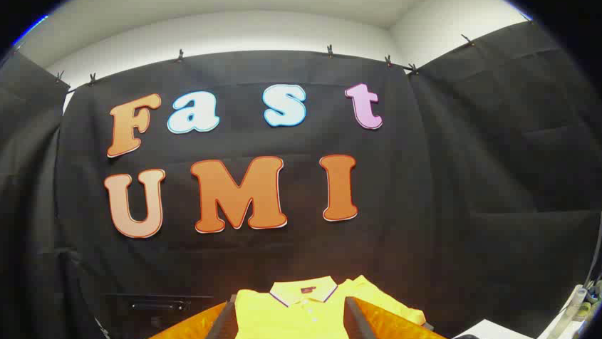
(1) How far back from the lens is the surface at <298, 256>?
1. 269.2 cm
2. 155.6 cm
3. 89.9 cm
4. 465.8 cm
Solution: 3
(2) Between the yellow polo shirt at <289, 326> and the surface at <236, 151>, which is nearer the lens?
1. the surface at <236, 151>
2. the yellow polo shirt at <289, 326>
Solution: 2
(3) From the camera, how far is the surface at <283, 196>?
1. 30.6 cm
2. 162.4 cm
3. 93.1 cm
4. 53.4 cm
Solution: 3
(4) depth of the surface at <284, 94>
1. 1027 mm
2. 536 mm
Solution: 1
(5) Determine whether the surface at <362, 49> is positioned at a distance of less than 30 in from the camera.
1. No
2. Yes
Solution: 1
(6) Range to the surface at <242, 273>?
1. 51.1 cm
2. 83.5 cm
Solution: 2
